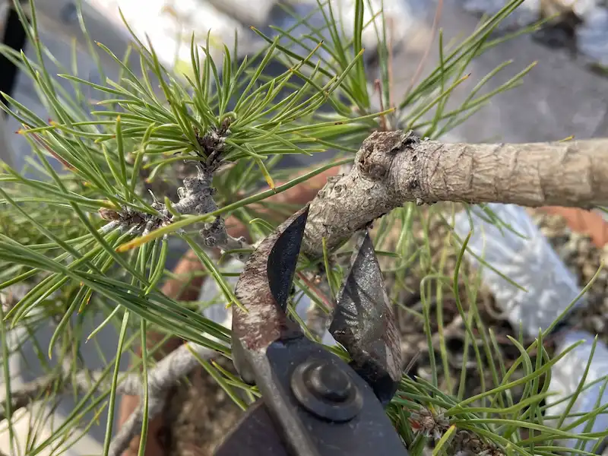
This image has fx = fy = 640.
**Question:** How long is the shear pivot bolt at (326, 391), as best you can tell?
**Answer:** About 0.5 in.

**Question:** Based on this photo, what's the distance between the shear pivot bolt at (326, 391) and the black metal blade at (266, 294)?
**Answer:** About 0.9 in.

